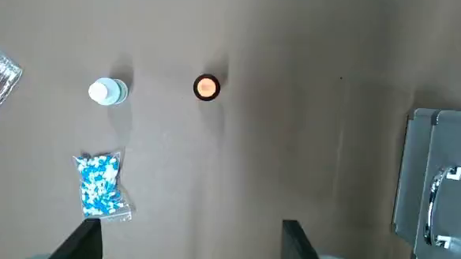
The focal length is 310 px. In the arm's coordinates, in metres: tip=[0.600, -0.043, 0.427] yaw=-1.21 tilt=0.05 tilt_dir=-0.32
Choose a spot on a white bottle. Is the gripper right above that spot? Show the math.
White bottle: pixel (107, 91)
Where the gripper would land: (202, 132)
Gap right in the image ≈ -0.146 m
Gap up in the image ≈ 0.077 m
Image right, in the arm's axes = (cos(yaw), sin(yaw)) = (cos(-1.21), sin(-1.21)) = (0.353, -0.936)
Image up, in the arm's axes = (-sin(yaw), cos(yaw)) = (0.936, 0.353)
Move = gap right * image right + gap up * image up = -0.146 * (0.353, -0.936) + 0.077 * (0.936, 0.353) = (0.021, 0.164) m
Target = tip + move = (0.600, -0.043) + (0.021, 0.164) = (0.621, 0.121) m
Length of the move = sqrt(0.021^2 + 0.164^2) = 0.165 m
Lined up (within 0.02 m)? 0.165 >= 0.02, so no
